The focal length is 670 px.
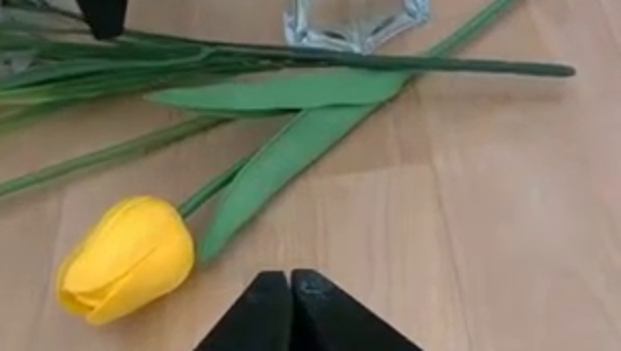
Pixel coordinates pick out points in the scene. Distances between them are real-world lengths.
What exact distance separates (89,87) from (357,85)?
4.49 inches

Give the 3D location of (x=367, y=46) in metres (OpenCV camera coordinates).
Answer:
(0.021, -0.051, 0.269)

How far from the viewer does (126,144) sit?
26.5cm

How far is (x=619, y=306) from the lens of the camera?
0.659 ft

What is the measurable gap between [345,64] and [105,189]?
0.105 meters

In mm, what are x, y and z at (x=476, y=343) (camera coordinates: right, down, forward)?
(47, 49, 199)

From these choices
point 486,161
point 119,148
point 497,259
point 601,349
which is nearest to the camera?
point 601,349

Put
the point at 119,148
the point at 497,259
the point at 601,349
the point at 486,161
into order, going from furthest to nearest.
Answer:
the point at 119,148 > the point at 486,161 > the point at 497,259 > the point at 601,349

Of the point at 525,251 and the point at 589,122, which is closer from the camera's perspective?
the point at 525,251

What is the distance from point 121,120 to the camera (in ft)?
0.909

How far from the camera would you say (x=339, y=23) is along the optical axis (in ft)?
0.910

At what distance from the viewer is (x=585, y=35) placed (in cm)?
26.4

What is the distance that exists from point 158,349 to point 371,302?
0.230 feet

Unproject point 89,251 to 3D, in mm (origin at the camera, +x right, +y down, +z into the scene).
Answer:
(-70, 24, 201)

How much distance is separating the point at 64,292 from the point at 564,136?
17.3 centimetres

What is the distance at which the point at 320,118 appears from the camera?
0.809 ft

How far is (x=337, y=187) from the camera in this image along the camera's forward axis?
9.41 inches

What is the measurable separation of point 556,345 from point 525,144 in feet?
0.236

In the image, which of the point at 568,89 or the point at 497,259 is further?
the point at 568,89

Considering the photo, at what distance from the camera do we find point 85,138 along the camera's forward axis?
0.900ft

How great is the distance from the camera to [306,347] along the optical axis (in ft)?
0.277

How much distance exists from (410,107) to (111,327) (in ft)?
0.442

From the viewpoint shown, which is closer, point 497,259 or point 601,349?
point 601,349
